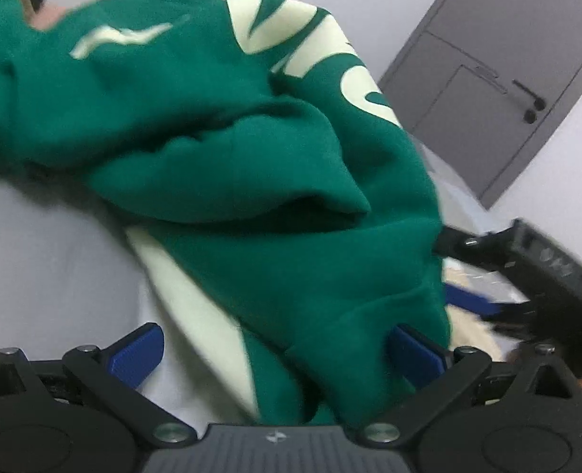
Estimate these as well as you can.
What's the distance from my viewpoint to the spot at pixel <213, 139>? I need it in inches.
~6.5in
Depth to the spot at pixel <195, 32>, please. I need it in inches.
~8.2in
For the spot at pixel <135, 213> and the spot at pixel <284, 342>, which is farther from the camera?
The spot at pixel <135, 213>
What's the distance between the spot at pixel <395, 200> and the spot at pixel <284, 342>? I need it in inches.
~3.9in
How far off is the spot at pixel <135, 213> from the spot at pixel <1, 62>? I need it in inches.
~5.9in
